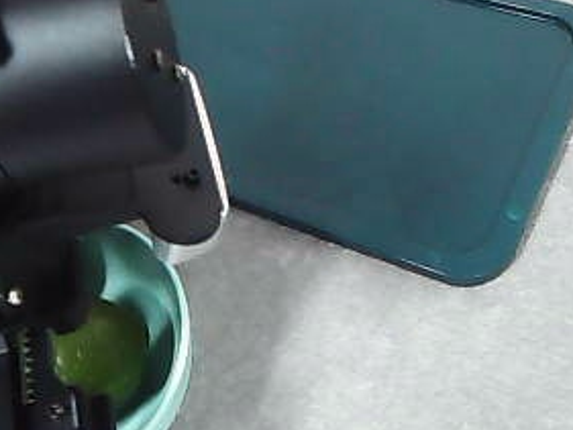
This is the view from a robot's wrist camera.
From where the picture was taken, pixel 274,188 is about 44.9cm away.
Pixel 337,111 lies at roughly 46.5cm from the camera.
Between the bowl at pixel 158,378 and the dark green tray at pixel 390,106, the greater distance from the camera belongs to the dark green tray.
The difference in camera distance, pixel 541,270 minus pixel 33,39, is 20.0cm.
The scene depth at pixel 96,115 is 21.8cm.
